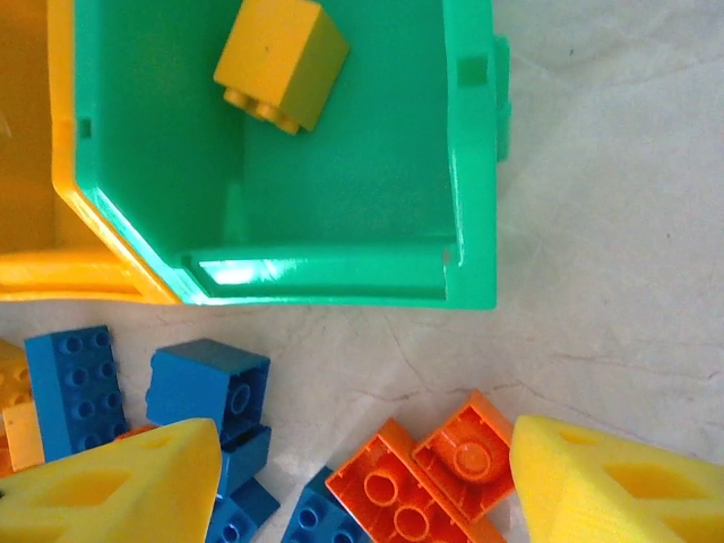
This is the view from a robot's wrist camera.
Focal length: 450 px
If the goal is to get the green bin at pixel (475, 170) nearer the photo's vertical midline, should I tap its left or right side?
Right.

Where, right or left, would the green bin at pixel (475, 170) be in a left-right mirrored copy of the picture?
Left.

